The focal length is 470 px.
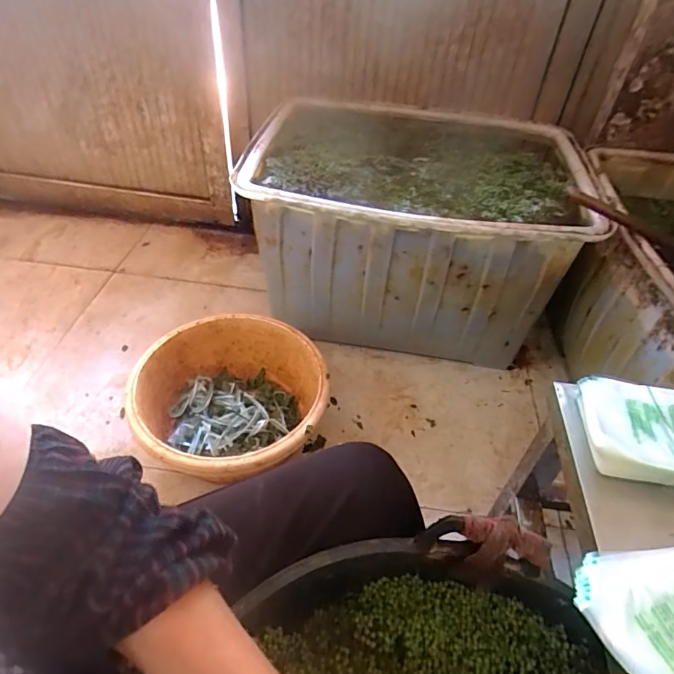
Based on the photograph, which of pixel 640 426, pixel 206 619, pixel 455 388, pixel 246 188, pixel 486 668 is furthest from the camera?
pixel 455 388

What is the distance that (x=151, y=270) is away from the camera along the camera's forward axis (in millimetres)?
1504

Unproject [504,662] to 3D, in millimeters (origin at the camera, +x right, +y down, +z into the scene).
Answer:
(163, 317, 453)

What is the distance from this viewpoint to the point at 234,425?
3.298 ft

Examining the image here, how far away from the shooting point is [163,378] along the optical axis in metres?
1.036

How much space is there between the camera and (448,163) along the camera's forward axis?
1.114 m

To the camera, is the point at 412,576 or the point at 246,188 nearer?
the point at 412,576

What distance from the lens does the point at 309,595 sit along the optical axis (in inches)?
17.84

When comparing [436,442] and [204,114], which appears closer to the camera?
[436,442]

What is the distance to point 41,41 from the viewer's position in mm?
1409

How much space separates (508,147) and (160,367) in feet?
3.537

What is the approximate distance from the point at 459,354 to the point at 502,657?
2.764 feet

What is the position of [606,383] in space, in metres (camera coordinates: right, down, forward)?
(0.312, 0.054, 0.540)

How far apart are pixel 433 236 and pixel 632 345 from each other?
44.5cm

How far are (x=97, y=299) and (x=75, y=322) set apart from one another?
3.59 inches

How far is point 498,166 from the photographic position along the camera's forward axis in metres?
1.076

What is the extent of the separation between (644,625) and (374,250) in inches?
28.97

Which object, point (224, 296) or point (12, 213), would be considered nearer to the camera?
point (224, 296)

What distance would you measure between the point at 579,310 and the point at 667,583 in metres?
0.835

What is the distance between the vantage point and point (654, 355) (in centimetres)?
85.0

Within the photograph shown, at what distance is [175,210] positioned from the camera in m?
1.683

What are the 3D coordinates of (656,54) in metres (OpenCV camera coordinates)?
(0.795, -0.703, 1.160)

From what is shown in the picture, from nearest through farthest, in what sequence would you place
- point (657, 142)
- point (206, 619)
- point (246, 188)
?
point (206, 619)
point (246, 188)
point (657, 142)
